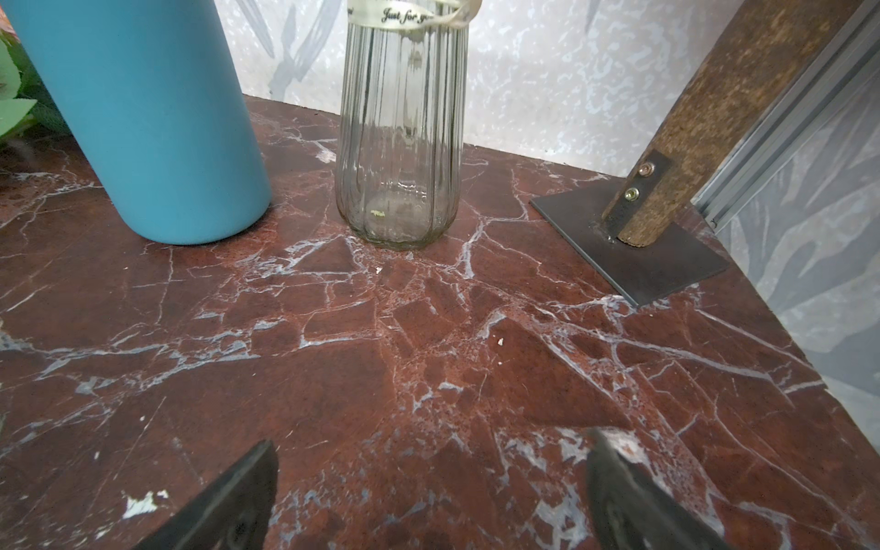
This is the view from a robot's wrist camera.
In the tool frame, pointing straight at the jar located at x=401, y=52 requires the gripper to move up.
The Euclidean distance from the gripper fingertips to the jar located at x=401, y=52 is 178 mm.
